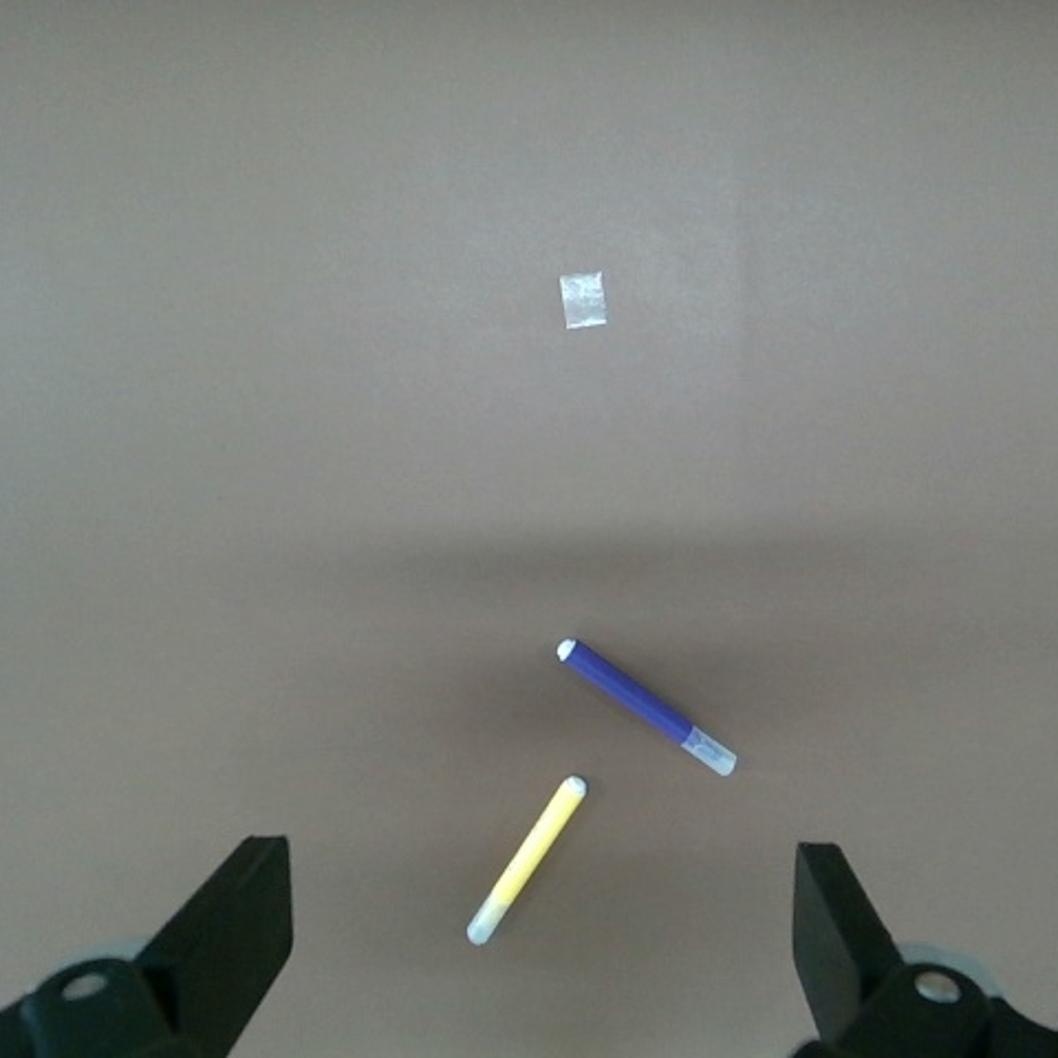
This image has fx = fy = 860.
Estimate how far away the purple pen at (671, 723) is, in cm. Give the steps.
Physical size ≈ 13.5 cm
Edge pixels: (560, 643), (732, 767)
Apparent size = √((732 − 560)² + (767 − 643)²) = 212 px
Distance from the camera = focal length × physical size ÷ apparent size = 860 × 13.5 ÷ 212 = 54.8 cm
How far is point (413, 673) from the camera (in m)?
0.540
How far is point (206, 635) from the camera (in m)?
0.541
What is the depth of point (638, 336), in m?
0.498
